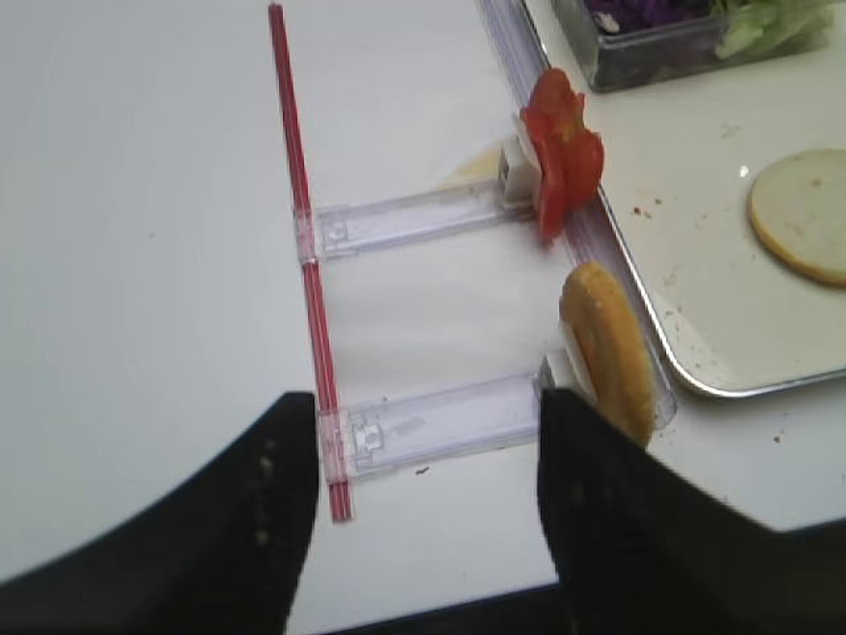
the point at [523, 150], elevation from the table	5.6 cm
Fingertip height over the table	22.8 cm
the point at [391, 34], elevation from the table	0.0 cm
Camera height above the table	34.8 cm
